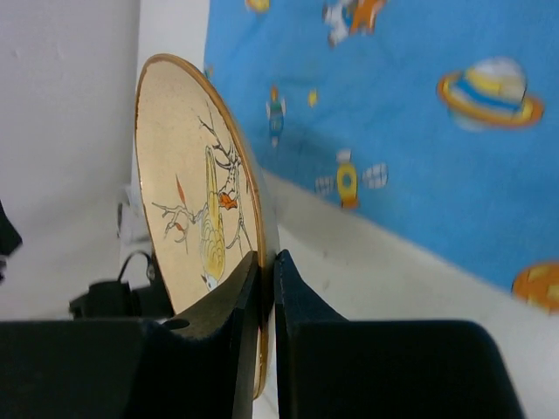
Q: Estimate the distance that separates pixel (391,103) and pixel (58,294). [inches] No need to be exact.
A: They're about 33 inches apart.
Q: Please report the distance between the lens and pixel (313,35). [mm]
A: 286 millimetres.
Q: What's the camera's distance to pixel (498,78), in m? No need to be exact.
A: Approximately 0.19 metres.
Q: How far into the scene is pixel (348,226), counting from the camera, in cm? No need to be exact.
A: The depth is 28 centimetres.
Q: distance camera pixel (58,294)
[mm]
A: About 780 millimetres from the camera.
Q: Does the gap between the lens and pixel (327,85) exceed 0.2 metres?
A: Yep.
